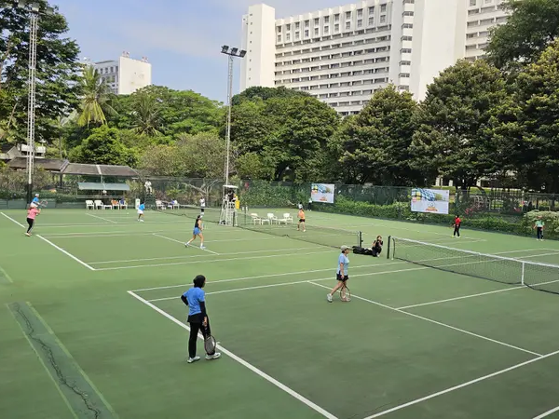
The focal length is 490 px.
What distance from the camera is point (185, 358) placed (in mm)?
9693

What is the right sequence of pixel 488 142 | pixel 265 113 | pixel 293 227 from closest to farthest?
pixel 293 227 → pixel 488 142 → pixel 265 113

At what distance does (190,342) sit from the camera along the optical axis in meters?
9.38

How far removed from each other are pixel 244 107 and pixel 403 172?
2928 cm

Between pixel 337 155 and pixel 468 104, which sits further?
pixel 337 155

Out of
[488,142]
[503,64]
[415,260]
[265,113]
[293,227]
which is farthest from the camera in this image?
[265,113]

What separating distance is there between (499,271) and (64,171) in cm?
4455

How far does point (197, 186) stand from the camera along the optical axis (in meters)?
50.3

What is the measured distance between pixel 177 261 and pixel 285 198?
37656mm

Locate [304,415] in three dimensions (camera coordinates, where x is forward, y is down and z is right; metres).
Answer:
(7.41, 3.12, 0.38)

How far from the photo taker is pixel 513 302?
48.9 feet

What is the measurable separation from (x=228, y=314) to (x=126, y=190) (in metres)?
41.7

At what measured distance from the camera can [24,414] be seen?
24.3 ft

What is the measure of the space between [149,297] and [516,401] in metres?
10.2

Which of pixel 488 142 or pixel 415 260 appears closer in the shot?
pixel 415 260

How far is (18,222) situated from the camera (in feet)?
113

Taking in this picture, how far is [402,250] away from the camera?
25.1 metres

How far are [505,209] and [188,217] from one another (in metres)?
26.0

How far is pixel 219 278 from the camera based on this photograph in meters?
17.4

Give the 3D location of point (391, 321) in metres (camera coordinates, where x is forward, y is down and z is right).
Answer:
(12.49, 2.90, 2.90)

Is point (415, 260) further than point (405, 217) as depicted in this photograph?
No

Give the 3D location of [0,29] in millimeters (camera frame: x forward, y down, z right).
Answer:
(51767, -18200, -28045)

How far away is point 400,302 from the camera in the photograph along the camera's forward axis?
573 inches
